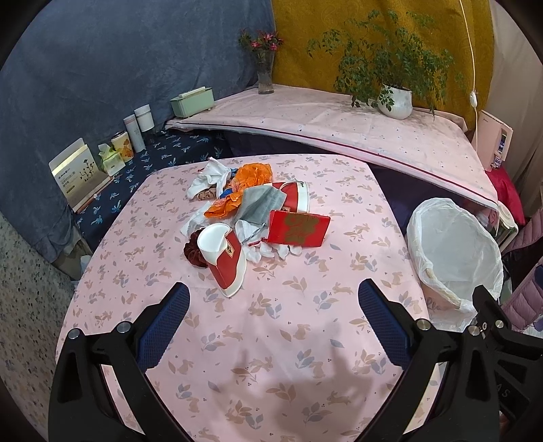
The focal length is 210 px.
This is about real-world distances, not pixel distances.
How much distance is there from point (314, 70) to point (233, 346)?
4.334 feet

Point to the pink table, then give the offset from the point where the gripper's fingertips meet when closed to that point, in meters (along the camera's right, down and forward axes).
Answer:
(271,340), offset (-0.001, 0.117, 0.105)

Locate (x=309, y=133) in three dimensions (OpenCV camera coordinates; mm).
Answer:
(110, -257, 572)

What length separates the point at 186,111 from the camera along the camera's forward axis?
82.7 cm

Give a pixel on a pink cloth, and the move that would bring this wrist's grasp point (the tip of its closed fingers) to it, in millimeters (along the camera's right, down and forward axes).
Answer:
[339,125], offset (224, -349, 487)

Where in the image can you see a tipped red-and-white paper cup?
(225, 260)

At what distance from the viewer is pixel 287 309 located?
0.264 m

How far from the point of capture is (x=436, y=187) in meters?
0.484

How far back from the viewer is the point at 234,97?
3.460 feet

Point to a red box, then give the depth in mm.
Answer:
(298, 228), 312 mm

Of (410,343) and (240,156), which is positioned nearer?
(410,343)

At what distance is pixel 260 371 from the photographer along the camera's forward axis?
0.676ft

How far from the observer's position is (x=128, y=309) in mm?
270

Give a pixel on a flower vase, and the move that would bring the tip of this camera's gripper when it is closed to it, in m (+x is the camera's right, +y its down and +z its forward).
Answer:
(265, 72), offset (-0.041, -0.906, 0.881)

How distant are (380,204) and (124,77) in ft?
3.638

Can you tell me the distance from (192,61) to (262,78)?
0.426 m

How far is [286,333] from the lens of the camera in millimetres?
240

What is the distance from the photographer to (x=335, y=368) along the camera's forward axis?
19.8 centimetres

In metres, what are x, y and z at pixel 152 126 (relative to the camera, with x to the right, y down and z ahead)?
(-0.599, -0.470, 0.841)

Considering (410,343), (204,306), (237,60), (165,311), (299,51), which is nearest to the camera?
(410,343)

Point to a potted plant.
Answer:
(395,101)

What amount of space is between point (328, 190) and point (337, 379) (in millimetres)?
357

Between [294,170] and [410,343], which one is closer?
[410,343]
